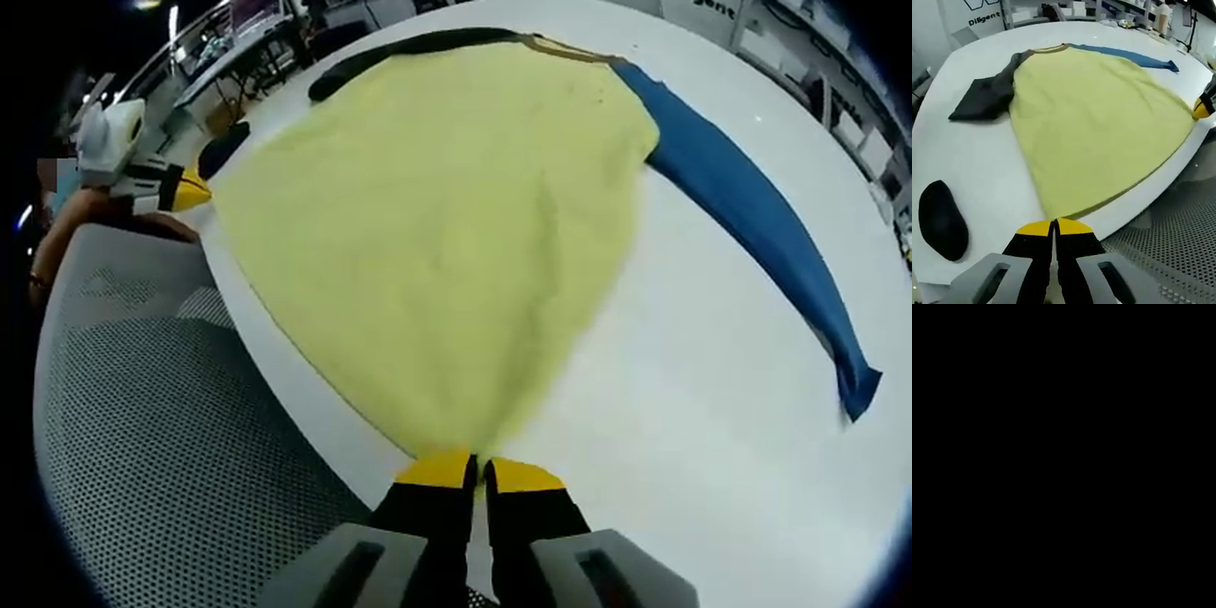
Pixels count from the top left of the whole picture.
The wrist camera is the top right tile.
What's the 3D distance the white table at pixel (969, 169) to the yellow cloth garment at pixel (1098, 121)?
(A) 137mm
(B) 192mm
B
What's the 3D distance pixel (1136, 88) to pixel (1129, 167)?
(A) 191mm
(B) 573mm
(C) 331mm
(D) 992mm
A
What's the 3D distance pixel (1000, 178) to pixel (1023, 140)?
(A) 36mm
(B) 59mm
B
